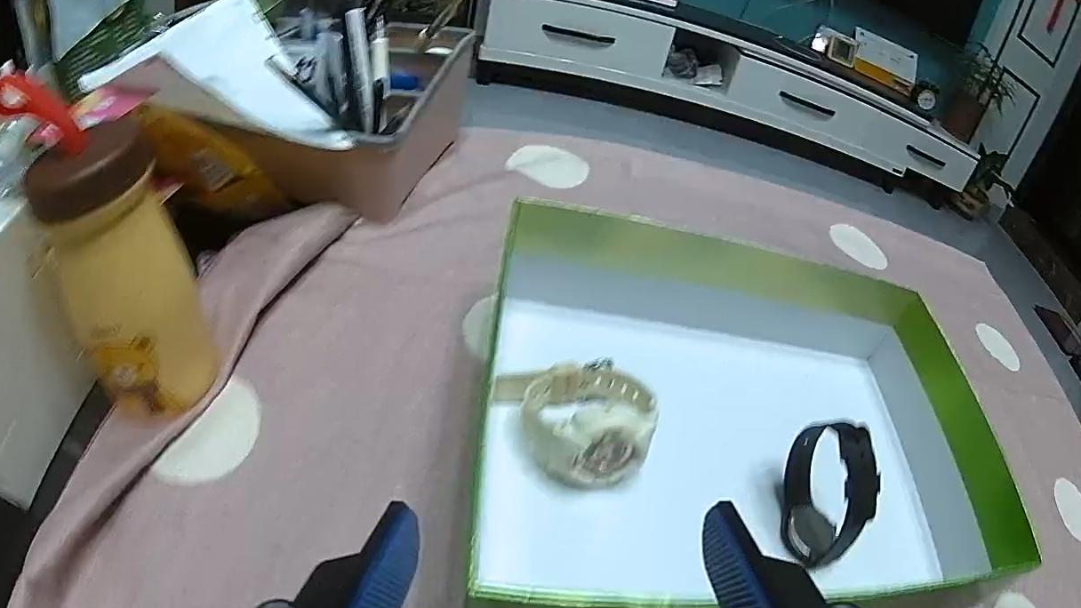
- the box near x=753, y=345 range from camera: 34 cm
- the watch near x=600, y=444 depth estimate: 23 cm
- the watch near x=600, y=444 grip opening: 6 cm
- depth to the yellow bottle near x=116, y=248: 16 cm
